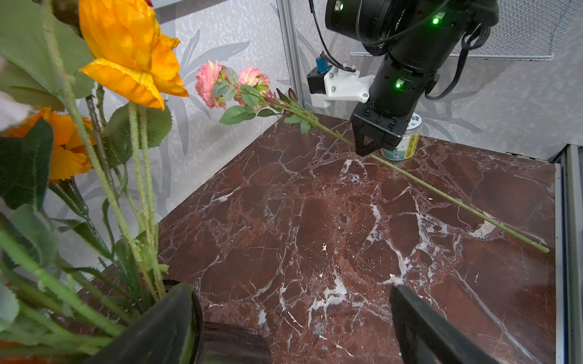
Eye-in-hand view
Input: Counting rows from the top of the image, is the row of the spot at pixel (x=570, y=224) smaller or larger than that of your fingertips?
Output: smaller
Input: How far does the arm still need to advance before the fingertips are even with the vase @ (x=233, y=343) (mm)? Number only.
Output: 62
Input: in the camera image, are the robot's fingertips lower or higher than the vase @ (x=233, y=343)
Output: higher
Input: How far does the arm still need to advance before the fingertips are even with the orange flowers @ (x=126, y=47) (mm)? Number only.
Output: 73
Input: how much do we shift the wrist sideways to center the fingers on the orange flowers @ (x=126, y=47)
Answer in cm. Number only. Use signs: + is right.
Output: -9.3
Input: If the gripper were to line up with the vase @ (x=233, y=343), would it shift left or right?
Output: left
